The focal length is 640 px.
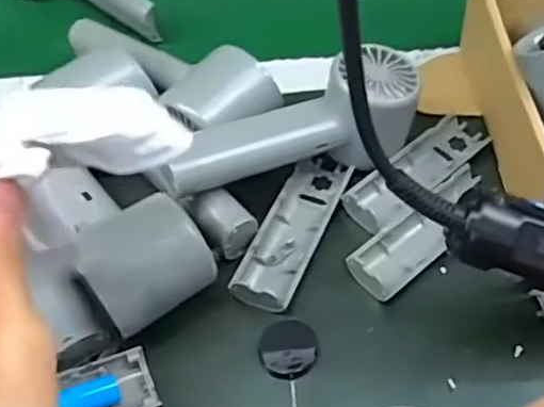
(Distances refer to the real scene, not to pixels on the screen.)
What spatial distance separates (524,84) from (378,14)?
0.513m

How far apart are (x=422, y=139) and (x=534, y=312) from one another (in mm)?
133

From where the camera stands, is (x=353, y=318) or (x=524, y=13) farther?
(x=524, y=13)

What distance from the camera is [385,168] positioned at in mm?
258

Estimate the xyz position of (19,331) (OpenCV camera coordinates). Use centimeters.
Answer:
(-7.9, 4.1, 22.4)

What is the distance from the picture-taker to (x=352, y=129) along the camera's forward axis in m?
0.384

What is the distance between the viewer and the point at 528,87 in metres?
0.337

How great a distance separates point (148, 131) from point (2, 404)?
0.114m

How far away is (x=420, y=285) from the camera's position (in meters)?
0.355

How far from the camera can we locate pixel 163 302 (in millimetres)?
335

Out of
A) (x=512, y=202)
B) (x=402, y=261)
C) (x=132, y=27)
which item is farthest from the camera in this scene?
(x=132, y=27)

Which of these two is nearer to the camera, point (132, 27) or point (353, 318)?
point (353, 318)

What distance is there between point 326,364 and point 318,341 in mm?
14

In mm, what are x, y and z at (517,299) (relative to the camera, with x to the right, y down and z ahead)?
(136, 54, 337)

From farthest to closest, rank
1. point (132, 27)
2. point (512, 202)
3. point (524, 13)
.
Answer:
1. point (132, 27)
2. point (524, 13)
3. point (512, 202)

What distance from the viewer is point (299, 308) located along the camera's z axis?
358 mm

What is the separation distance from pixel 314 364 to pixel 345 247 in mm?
73

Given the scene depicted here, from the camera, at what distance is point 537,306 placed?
334 mm

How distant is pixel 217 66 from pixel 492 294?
20.8 centimetres

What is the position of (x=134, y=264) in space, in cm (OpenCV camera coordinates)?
(-6.3, 3.0, 32.5)

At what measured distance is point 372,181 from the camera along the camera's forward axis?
15.41 inches

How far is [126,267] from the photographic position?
323 mm

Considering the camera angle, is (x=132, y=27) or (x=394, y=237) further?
(x=132, y=27)
